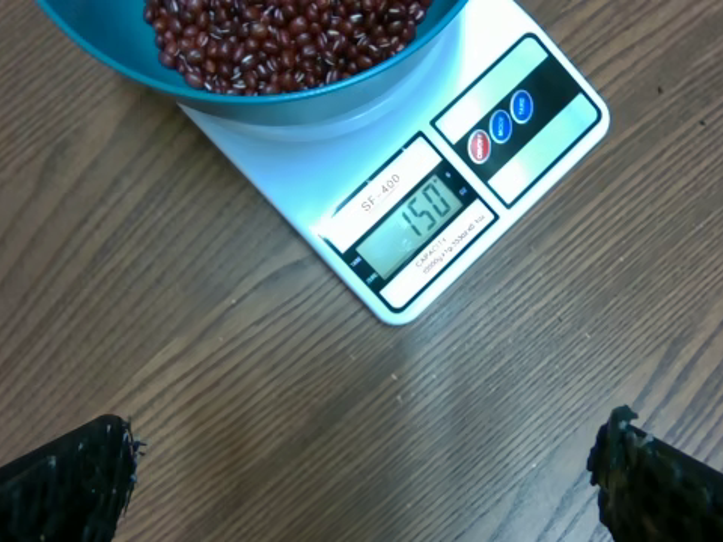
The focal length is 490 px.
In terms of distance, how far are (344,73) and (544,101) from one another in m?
0.099

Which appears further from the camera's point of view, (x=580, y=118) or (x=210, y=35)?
(x=580, y=118)

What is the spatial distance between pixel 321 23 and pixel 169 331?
159mm

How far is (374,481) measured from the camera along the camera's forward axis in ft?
0.768

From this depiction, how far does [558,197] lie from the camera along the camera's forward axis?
9.70 inches

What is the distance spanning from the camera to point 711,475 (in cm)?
7.0

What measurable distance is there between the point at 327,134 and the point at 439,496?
17.8cm

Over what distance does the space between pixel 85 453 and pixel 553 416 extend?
0.212 meters

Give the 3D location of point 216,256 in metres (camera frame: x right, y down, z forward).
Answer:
(-0.072, -0.007, 0.245)

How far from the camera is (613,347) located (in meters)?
0.239

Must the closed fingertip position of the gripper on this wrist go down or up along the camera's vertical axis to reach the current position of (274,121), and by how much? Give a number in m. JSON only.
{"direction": "up", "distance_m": 0.089}

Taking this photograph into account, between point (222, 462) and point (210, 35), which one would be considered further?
point (222, 462)

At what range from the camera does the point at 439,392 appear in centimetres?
23.8

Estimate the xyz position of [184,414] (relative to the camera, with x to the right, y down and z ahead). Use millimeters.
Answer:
(-86, 70, 238)

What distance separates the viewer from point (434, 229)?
0.228 metres

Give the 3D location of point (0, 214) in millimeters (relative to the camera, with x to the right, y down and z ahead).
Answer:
(-182, -29, 249)

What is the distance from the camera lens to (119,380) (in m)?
0.240

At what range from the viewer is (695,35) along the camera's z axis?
0.254 metres

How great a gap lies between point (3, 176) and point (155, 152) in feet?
0.257

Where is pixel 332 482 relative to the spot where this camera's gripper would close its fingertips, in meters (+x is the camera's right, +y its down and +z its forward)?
(-0.015, 0.068, 0.139)

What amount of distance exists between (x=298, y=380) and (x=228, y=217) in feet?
0.290

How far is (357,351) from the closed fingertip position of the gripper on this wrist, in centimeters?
14.5

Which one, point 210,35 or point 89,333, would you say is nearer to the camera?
point 210,35

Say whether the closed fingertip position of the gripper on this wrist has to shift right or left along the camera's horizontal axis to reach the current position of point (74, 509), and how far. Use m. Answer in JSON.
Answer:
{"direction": "left", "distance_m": 0.049}

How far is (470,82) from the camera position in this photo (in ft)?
0.753
